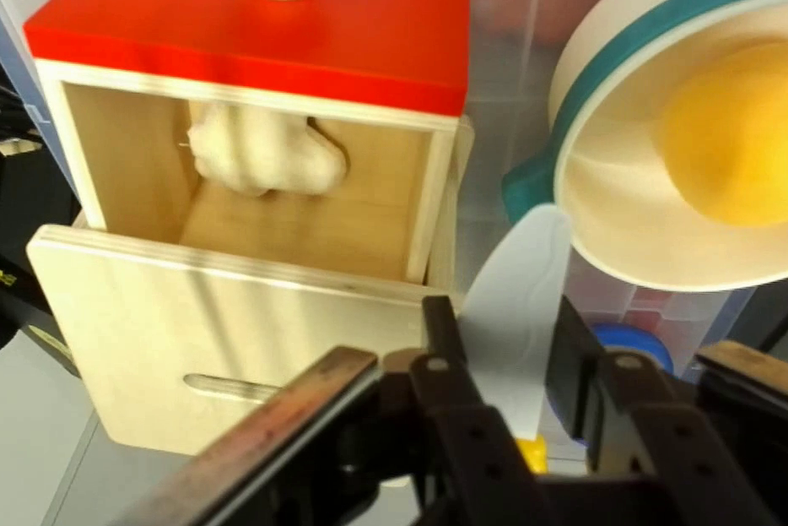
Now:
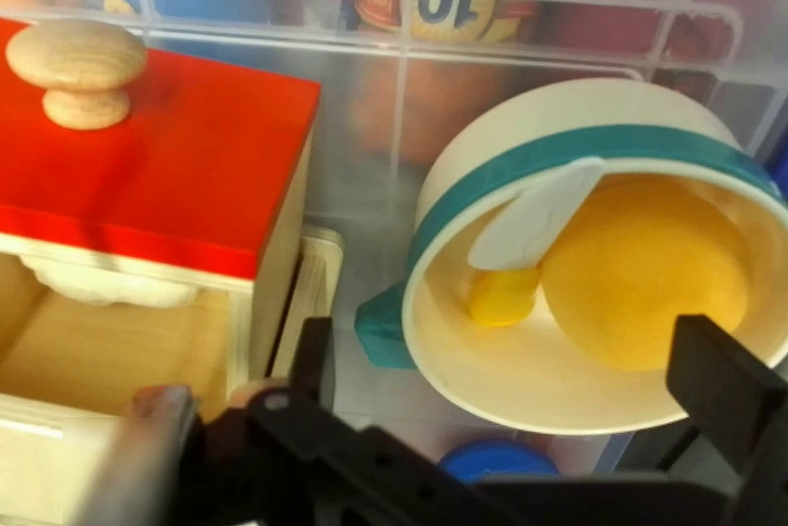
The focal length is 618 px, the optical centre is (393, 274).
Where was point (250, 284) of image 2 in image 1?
[453, 121]
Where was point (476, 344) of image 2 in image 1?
[607, 213]
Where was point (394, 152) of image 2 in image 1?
[529, 29]
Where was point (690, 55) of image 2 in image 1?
out of view
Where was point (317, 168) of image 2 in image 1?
hidden
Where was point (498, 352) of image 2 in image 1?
[627, 222]
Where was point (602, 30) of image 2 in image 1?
out of view
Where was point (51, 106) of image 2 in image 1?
out of view
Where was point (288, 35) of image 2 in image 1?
out of view
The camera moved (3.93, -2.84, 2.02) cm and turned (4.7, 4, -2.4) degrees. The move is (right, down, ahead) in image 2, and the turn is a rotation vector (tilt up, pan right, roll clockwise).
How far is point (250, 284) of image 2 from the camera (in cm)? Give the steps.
In image 1: (453, 121)
Lens distortion: small
Without the rotation = (453, 121) rotated by (-4.7, -4, 2.4) degrees = (414, 176)
Shift in x = 414 − 250 = 164 px
Pixels from centre = 414 − 393 = 21 px
Depth = (focal length × move right − pixels from centre × move ahead) ÷ shift = (618 × 3.93 − 21 × 2.02) ÷ 164 = (2428.74 − 42.42) ÷ 164 = 2386.32 ÷ 164 = 14.6 cm
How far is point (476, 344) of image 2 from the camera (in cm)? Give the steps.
In image 1: (607, 213)
Lens distortion: small
Without the rotation = (607, 213) rotated by (-4.7, -4, 2.4) degrees = (560, 273)
Shift in x = 560 − 476 = 84 px
Pixels from centre = 560 − 393 = 167 px
Depth = (focal length × move right − pixels from centre × move ahead) ÷ shift = (618 × 3.93 − 167 × 2.02) ÷ 84 = (2428.74 − 337.34) ÷ 84 = 2091.4 ÷ 84 = 24.9 cm
